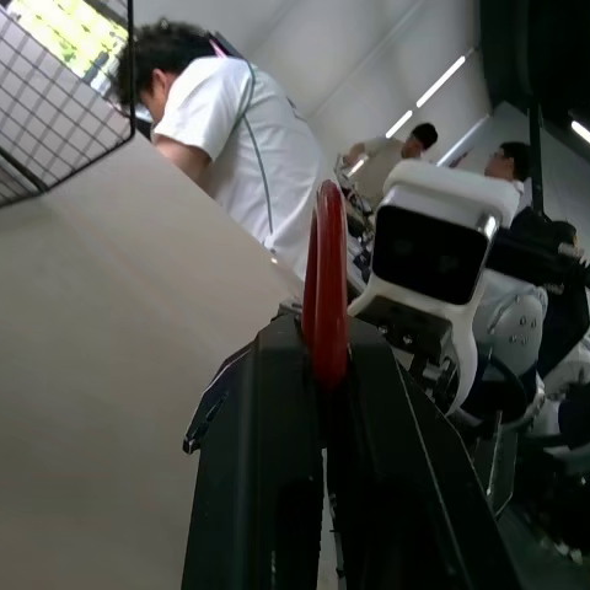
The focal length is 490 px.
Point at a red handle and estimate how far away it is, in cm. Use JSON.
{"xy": [323, 320], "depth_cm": 7.2}
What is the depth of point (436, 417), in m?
0.067
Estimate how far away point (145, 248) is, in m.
0.389
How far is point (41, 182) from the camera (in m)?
0.335
